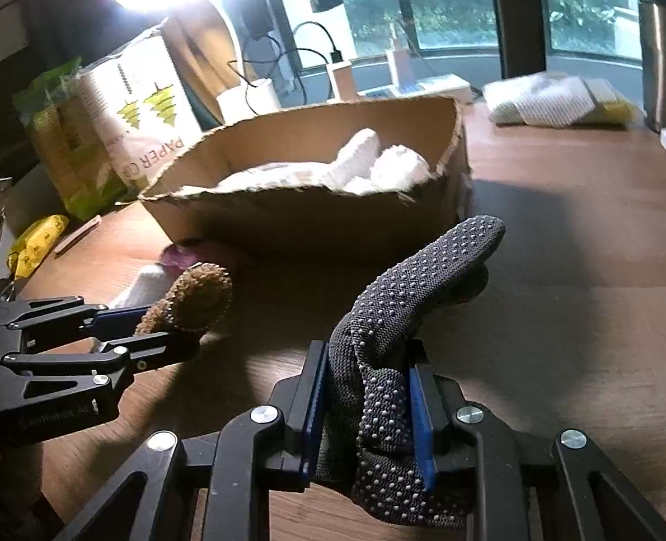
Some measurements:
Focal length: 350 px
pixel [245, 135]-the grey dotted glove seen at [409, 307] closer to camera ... the grey dotted glove seen at [409, 307]
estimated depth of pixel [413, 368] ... 10 centimetres
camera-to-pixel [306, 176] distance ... 22 centimetres
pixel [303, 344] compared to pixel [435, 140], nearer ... pixel [303, 344]
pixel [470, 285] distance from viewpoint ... 12 centimetres
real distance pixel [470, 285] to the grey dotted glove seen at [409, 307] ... 3 centimetres
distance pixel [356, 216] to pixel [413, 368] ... 10 centimetres
